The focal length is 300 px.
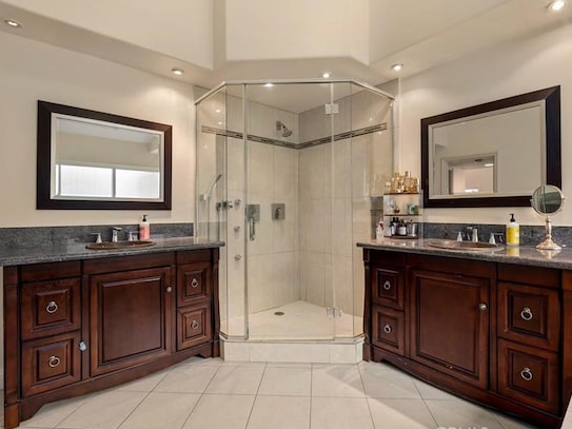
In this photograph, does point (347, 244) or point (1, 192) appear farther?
point (347, 244)

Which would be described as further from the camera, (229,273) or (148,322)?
(229,273)

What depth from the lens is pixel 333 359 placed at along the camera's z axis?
2255mm

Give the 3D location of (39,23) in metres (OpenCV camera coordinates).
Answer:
(-1.54, -1.19, 2.01)

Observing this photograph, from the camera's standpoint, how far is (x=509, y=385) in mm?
1553

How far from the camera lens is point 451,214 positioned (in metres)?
2.36

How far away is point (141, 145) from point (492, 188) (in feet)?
9.08

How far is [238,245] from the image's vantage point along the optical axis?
9.41 feet

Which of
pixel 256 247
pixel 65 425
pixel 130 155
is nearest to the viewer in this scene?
pixel 65 425

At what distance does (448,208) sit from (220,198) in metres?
1.96

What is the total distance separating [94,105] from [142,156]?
1.58ft

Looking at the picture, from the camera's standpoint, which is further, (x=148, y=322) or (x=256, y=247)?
(x=256, y=247)

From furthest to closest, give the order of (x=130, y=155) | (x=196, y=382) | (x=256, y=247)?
(x=256, y=247) > (x=130, y=155) > (x=196, y=382)

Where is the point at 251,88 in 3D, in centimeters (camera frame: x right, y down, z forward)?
(-29, -108, 264)

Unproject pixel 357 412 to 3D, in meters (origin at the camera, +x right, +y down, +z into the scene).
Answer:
(0.41, 1.11, 1.67)

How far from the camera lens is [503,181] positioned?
2.07 m

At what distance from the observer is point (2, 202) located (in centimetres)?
208

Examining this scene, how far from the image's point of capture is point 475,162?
7.29 feet

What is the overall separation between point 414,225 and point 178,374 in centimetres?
214

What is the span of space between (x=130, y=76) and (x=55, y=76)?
0.50m

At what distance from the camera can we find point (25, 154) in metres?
2.16

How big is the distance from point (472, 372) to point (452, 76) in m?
2.13

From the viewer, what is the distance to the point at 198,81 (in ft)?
9.24
